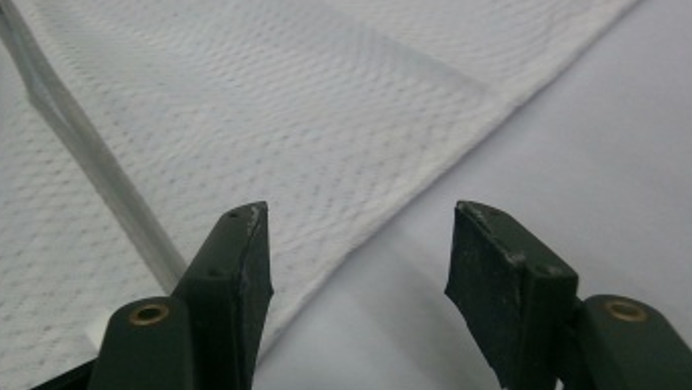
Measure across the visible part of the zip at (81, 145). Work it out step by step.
Physical size ≈ 1.5 cm
Edge pixels: (71, 152), (98, 134)
Size in pixels = √((98 - 71)² + (152 - 134)²) = 32 px
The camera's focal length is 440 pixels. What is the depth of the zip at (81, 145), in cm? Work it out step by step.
Distance from the camera = focal length × physical size / size in pixels = 440 × 1.5 / 32 = 20.6 cm
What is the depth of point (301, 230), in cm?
15.6
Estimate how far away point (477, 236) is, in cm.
8.7
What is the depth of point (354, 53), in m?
0.194
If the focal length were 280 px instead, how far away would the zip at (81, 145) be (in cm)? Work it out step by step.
Distance from the camera = focal length × physical size / size in pixels = 280 × 1.5 / 32 = 13.1 cm
